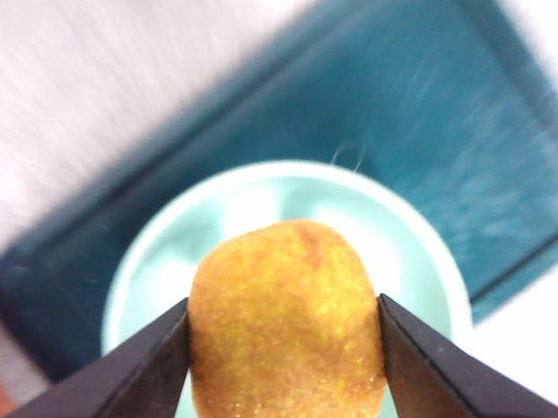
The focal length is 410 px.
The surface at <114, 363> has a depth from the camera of 8.5cm.
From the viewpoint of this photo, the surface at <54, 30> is 18.9cm away.
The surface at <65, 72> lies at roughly 19.0cm from the camera.
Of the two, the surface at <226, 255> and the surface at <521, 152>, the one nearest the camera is the surface at <226, 255>.
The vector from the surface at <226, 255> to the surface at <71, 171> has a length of 11.7cm.
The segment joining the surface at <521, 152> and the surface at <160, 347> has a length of 17.8cm.
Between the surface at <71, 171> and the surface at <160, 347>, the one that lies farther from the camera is the surface at <71, 171>.
